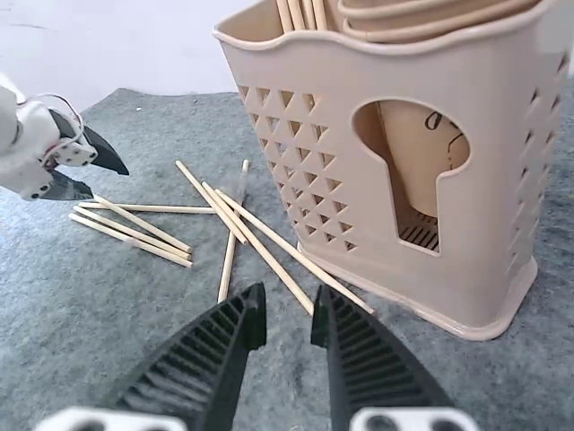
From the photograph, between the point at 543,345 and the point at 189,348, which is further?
the point at 543,345

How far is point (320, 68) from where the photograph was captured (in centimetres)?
16.3

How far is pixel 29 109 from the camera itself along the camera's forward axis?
0.28m

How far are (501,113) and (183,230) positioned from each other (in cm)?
27.2

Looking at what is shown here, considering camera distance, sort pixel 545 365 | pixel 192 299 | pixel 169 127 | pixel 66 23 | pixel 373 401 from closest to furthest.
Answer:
pixel 373 401
pixel 545 365
pixel 192 299
pixel 169 127
pixel 66 23

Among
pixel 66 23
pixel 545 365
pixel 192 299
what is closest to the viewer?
pixel 545 365

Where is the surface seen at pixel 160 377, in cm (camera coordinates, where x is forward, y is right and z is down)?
(8.7, -2.9, 3.4)

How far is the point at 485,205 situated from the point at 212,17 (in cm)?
51.7

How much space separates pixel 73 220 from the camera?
1.337ft

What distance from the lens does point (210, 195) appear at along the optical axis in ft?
1.24

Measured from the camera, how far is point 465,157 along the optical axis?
0.522 ft

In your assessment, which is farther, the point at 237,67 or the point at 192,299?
the point at 192,299

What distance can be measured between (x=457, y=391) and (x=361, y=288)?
78 mm

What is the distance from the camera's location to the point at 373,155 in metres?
0.18

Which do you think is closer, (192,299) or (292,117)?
(292,117)

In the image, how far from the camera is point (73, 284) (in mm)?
329

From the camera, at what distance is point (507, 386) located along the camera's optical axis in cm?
19.1

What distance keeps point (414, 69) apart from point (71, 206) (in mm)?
400

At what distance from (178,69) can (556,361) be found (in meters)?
0.63

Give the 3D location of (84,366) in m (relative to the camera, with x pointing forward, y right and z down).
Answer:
(0.263, -0.137, 0.097)

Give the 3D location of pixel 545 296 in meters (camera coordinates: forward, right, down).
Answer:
(0.218, 0.134, 0.043)

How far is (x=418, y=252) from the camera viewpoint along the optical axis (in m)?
0.20

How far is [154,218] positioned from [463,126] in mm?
302
